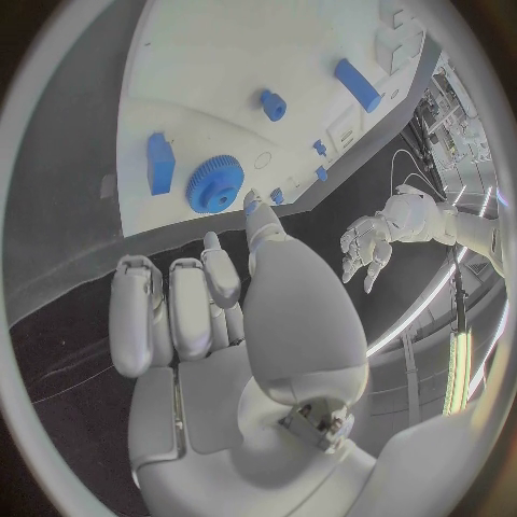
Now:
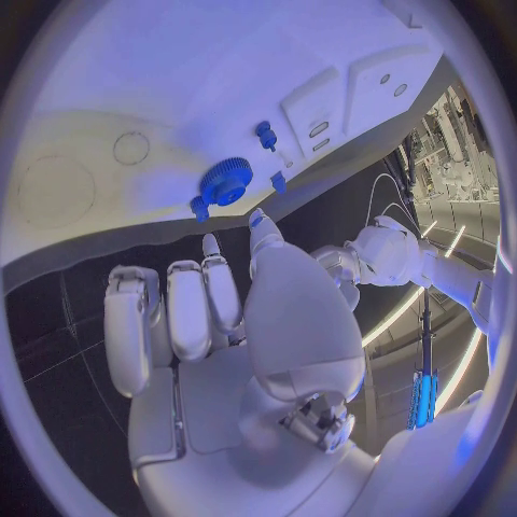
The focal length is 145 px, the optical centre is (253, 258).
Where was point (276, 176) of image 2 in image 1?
[319, 169]
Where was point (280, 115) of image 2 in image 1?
[326, 134]
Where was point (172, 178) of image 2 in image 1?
[270, 176]
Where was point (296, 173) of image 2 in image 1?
[332, 164]
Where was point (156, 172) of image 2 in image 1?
[265, 172]
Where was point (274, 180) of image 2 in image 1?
[318, 172]
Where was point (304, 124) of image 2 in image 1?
[338, 136]
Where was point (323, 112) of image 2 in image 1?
[348, 126]
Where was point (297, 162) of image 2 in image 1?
[334, 157]
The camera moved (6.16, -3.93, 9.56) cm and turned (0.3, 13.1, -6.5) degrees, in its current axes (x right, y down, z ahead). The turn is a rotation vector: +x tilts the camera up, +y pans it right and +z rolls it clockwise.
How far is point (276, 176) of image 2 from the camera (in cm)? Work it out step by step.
Match in image 1: (319, 169)
Lens distortion: too large to triangulate
Estimated depth: about 20.9 cm
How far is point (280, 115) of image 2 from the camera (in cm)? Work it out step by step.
Match in image 1: (326, 134)
Lens distortion: too large to triangulate
Estimated depth: about 10.1 cm
